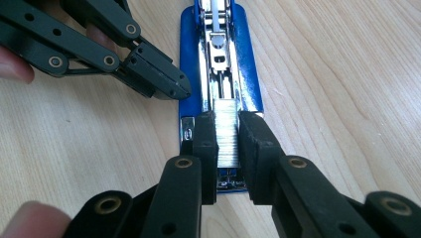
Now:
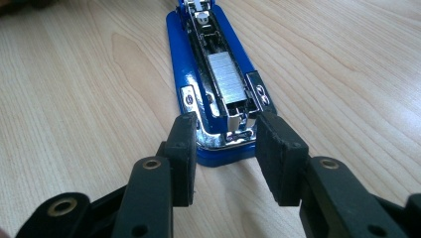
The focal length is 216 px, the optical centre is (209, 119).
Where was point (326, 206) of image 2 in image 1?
on the gripper
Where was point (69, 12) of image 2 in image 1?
out of view
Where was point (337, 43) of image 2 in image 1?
[362, 80]
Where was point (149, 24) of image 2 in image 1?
[162, 14]
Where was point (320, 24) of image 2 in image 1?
[352, 50]
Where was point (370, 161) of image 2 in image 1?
hidden
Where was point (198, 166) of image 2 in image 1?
hidden
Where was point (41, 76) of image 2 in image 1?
hidden
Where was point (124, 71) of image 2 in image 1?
hidden
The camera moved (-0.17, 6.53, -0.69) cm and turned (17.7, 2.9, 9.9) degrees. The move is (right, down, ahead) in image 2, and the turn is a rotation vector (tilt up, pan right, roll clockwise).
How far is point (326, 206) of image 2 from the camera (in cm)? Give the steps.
Same point in image 1: it moves with the camera, so can't triangulate
Estimated depth ≈ 5.0 cm
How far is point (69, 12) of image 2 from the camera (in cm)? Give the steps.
Same point in image 1: out of view, so can't triangulate
Estimated depth ≈ 20.5 cm
